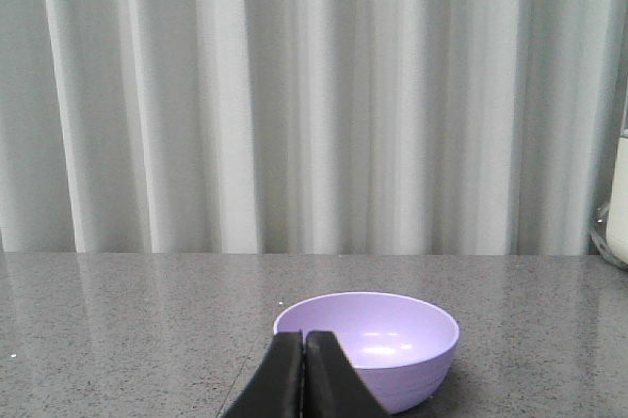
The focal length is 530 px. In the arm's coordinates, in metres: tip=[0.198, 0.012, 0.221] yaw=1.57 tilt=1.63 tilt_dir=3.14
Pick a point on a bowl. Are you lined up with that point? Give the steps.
Bowl: pixel (375, 347)
Spot straight below the gripper: below the image
Error right in the image ~ 0.054 m
Error up in the image ~ 0.285 m
Image right, in the arm's axes = (cos(yaw), sin(yaw)) = (cos(1.57), sin(1.57)) = (0.001, 1.000)
Image up, in the arm's axes = (-sin(yaw), cos(yaw)) = (-1.000, 0.001)
Move = error right * image right + error up * image up = 0.054 * (0.001, 1.000) + 0.285 * (-1.000, 0.001) = (-0.285, 0.054) m
Target = tip + move = (0.198, 0.012) + (-0.285, 0.054) = (-0.087, 0.066) m
Length of the move = sqrt((-0.285)**2 + 0.054**2) = 0.290 m
Lined up (within 0.02 m)? 0.290 >= 0.02, so no
